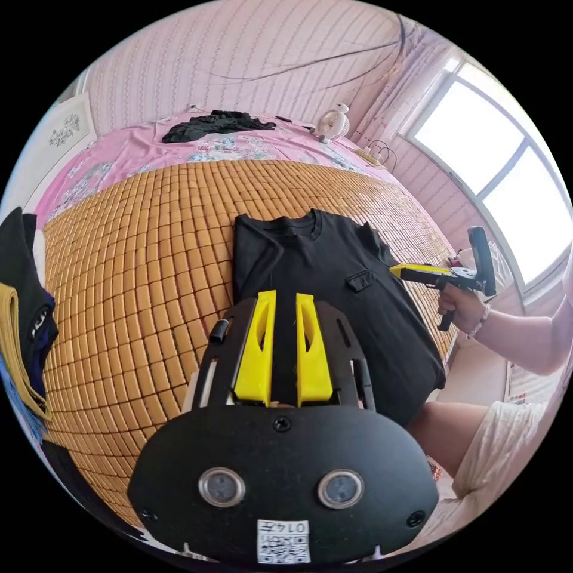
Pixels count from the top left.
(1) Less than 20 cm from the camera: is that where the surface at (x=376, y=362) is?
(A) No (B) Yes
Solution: A
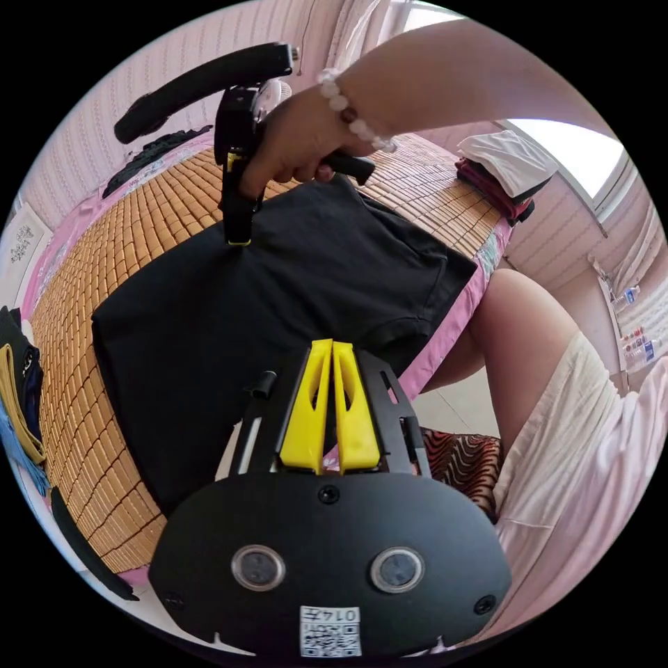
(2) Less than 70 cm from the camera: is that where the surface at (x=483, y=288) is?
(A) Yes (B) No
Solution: A
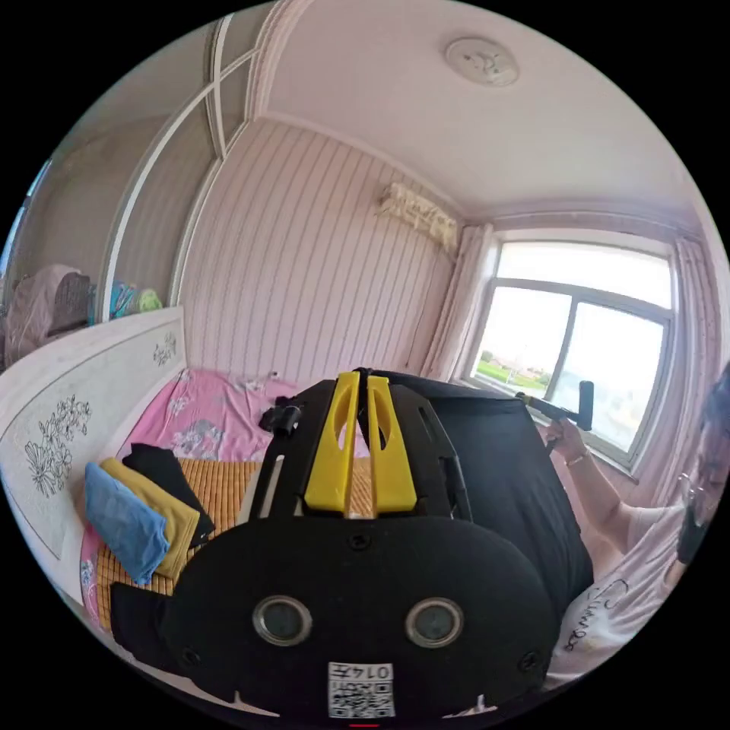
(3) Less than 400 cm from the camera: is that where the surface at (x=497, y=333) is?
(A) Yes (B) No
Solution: A
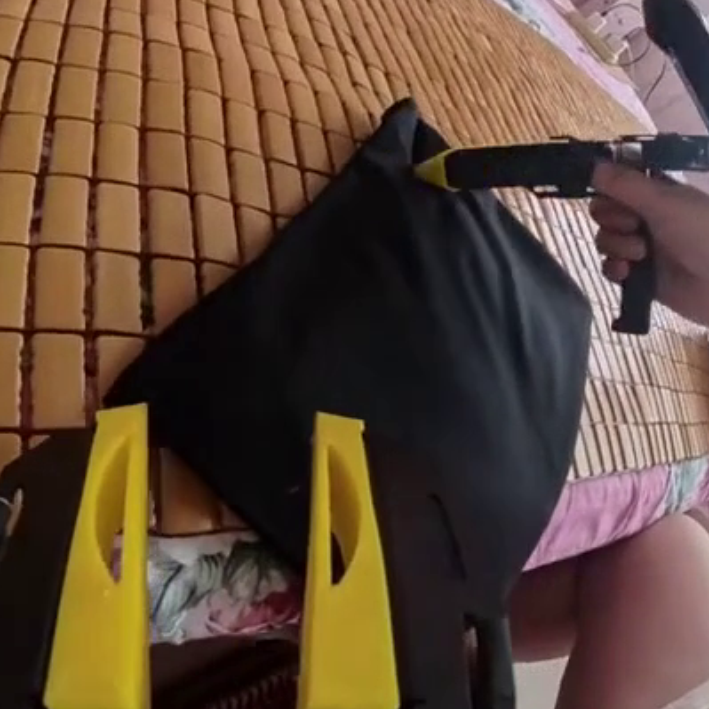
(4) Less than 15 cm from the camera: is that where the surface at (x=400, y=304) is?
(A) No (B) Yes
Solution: A
